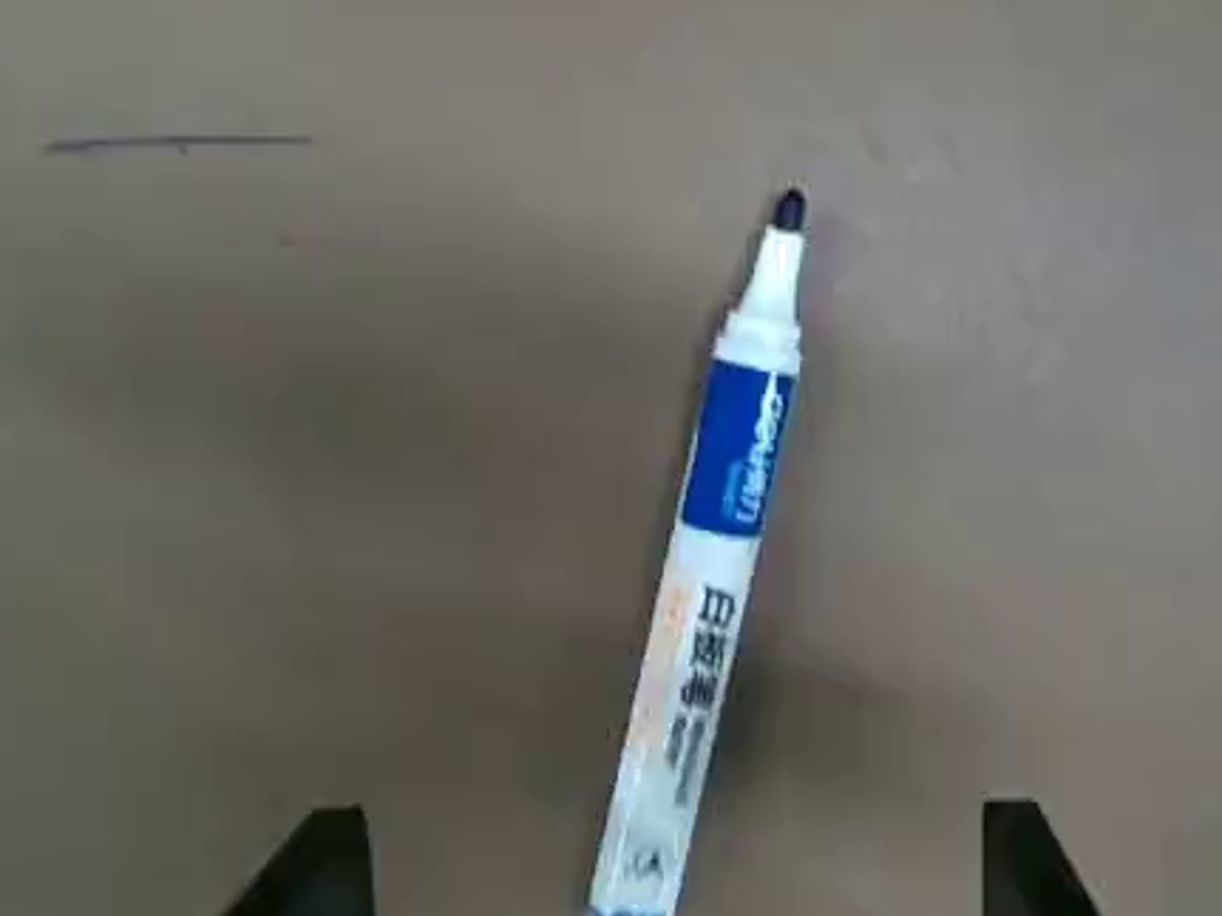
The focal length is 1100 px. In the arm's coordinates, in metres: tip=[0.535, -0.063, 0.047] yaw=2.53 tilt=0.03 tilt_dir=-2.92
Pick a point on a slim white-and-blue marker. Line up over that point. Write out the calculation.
Slim white-and-blue marker: at (696, 599)
Where the gripper would land: (693, 736)
Offset right in the picture ~ 0.001 m
Offset up in the picture ~ 0.024 m
Picture right, in the arm's axes = (cos(yaw), sin(yaw)) = (cos(2.53), sin(2.53)) = (-0.819, 0.574)
Picture up, in the arm's axes = (-sin(yaw), cos(yaw)) = (-0.574, -0.819)
Move = offset right * picture right + offset up * picture up = 0.001 * (-0.819, 0.574) + 0.024 * (-0.574, -0.819) = (-0.015, -0.019) m
New position = tip + move = (0.535, -0.063) + (-0.015, -0.019) = (0.520, -0.082) m
Length of the move = sqrt((-0.015)**2 + (-0.019)**2) = 0.024 m
Lined up to begin with (within 0.02 m)? 0.024 >= 0.02, so no
